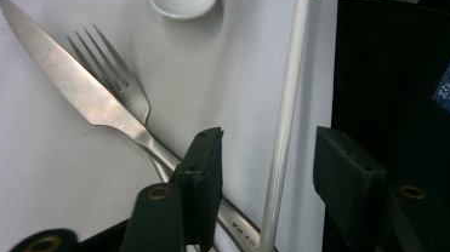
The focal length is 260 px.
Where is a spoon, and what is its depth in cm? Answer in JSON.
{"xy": [182, 1], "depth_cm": 17.4}
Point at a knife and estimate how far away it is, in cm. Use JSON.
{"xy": [98, 106], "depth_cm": 15.3}
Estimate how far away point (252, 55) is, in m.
0.18
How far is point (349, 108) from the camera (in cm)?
22.3
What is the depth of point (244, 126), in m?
0.17
